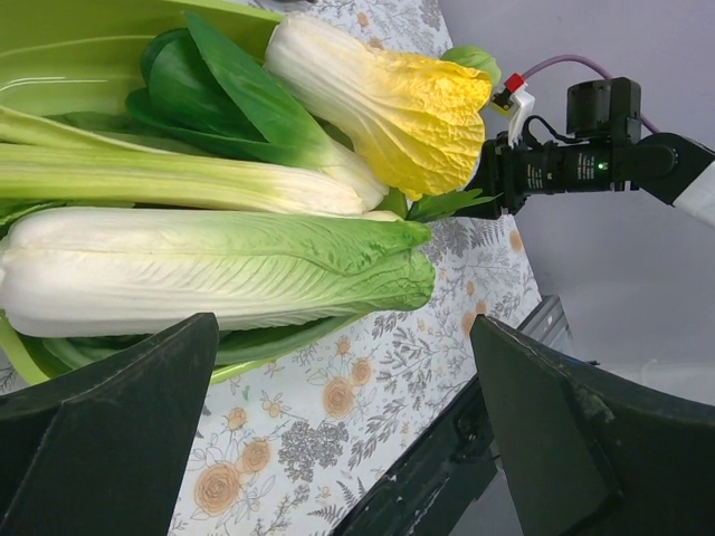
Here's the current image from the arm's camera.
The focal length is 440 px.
Question: Left or right: which way must the jaws travel to line up with the green tray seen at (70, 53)?
Answer: left

Question: How much further along its pointing direction must the tool tip go to reach the level of the green tray (millimeters)?
Answer: 248 mm

